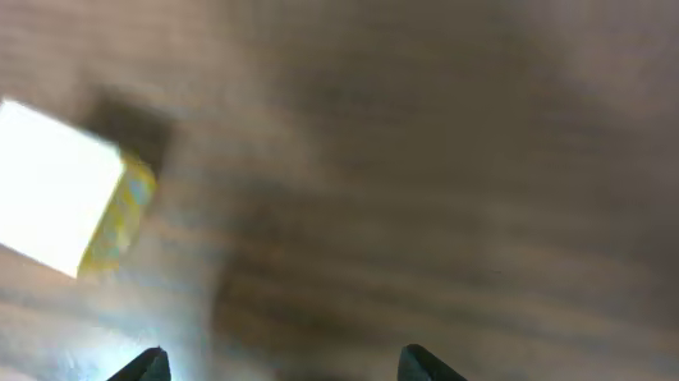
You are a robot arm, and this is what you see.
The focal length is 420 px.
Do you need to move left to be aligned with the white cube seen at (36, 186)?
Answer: yes
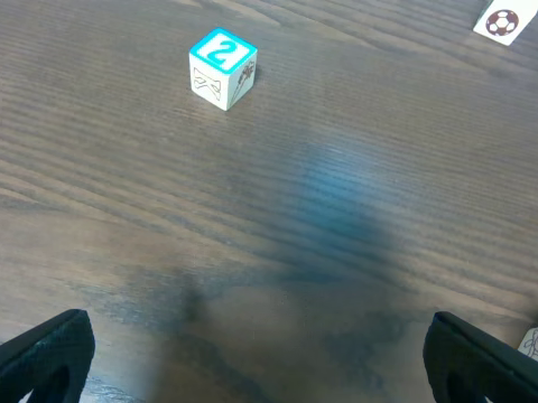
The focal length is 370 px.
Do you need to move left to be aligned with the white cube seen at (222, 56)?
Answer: yes
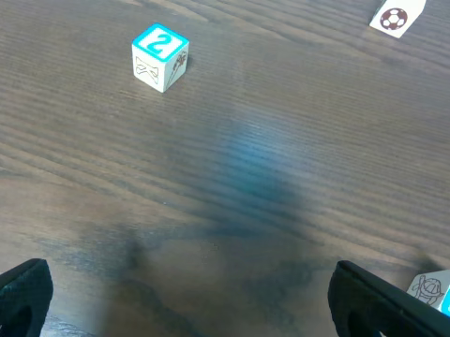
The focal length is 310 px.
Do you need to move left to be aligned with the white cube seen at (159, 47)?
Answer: yes
